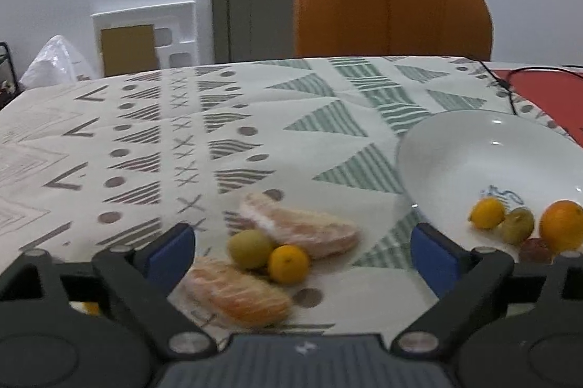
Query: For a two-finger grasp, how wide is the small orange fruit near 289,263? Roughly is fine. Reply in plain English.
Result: 1 inch, roughly.
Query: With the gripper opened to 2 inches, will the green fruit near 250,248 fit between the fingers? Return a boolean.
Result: True
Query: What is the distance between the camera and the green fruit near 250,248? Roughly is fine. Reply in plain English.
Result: Looks like 9 inches.
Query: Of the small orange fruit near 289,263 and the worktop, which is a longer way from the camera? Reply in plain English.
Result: The worktop is more distant.
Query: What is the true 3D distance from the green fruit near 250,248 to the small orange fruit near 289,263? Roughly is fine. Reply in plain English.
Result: Around 1 inch.
